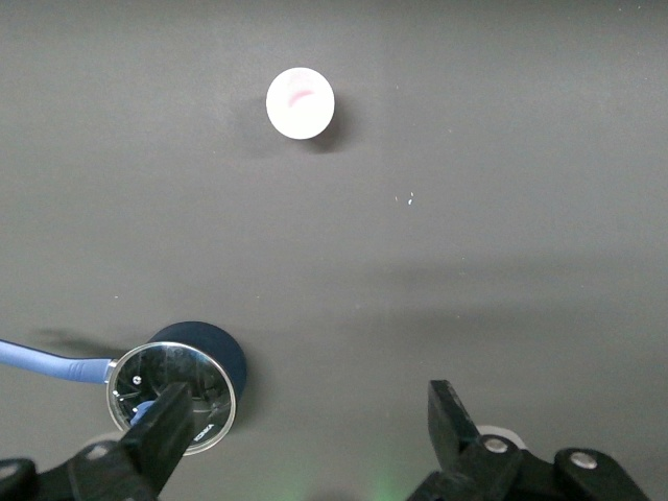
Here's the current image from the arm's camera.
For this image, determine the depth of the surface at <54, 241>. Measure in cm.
57.5 centimeters.
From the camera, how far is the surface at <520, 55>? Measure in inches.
19.9 inches.
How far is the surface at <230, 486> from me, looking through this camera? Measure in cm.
66.5 centimeters.
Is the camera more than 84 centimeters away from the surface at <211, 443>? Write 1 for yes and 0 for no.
0
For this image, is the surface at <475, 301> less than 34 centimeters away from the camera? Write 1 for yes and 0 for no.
0
